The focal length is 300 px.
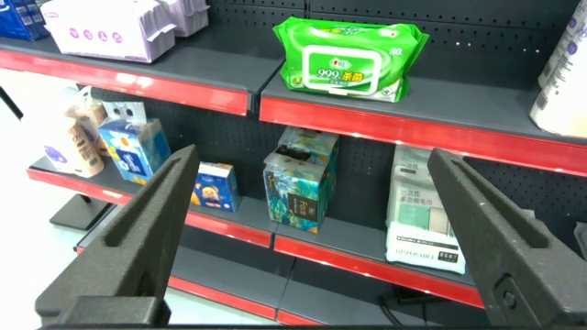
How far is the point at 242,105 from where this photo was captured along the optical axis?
19.88 inches

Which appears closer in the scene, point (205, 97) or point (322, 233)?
point (205, 97)

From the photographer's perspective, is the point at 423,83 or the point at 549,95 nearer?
the point at 549,95

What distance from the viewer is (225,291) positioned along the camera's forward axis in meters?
0.979

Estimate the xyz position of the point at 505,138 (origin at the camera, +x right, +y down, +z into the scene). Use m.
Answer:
(0.289, -0.042, 0.421)

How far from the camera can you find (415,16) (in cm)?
61.3

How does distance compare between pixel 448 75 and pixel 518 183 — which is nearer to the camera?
pixel 448 75

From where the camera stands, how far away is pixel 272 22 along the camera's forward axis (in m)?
0.698

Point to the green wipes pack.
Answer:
[350,57]

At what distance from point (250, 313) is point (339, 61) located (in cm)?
91.1

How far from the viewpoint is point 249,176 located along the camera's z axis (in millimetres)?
893

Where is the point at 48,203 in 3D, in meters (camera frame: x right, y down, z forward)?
(-1.130, 0.152, 1.372)

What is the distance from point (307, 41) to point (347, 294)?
844 mm

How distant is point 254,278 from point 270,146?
0.456m

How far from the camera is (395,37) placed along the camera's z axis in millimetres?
415

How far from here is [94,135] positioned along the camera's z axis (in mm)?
870

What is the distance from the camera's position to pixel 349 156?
0.869 meters

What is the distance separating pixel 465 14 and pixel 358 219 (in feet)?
1.661
